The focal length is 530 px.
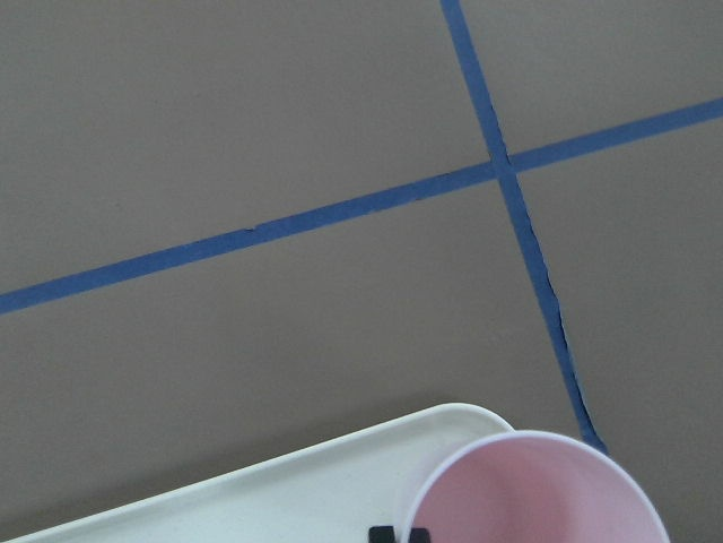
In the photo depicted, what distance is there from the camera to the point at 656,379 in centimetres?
25.8

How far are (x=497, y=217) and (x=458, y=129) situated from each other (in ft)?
0.167

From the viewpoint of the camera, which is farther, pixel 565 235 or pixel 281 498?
pixel 565 235

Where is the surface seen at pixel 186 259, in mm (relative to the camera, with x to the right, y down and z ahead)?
(-88, -7, 265)

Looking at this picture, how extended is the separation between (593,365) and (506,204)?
0.091 meters

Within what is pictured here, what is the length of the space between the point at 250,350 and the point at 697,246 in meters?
0.232

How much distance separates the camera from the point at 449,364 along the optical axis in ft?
0.848

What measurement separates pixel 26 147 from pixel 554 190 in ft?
0.900

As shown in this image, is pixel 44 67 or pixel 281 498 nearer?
pixel 281 498

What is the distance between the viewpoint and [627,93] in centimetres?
27.8

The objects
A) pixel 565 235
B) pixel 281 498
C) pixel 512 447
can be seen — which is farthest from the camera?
pixel 565 235

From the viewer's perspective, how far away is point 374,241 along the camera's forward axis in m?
0.267

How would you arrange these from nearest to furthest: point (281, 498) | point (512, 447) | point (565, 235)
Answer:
1. point (512, 447)
2. point (281, 498)
3. point (565, 235)

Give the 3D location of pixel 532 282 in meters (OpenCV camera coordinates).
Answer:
(0.086, 0.004, 0.265)

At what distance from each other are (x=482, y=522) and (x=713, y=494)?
4.55 inches

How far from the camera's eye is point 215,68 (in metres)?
0.278

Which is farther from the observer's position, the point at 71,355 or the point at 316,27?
the point at 316,27

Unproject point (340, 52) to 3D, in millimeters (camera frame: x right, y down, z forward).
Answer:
(-11, -118, 280)

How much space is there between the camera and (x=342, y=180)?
271 mm

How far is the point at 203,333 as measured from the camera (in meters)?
0.260

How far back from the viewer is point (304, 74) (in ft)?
0.913

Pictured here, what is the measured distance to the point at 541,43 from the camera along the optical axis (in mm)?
282

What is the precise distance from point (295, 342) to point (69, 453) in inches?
4.72
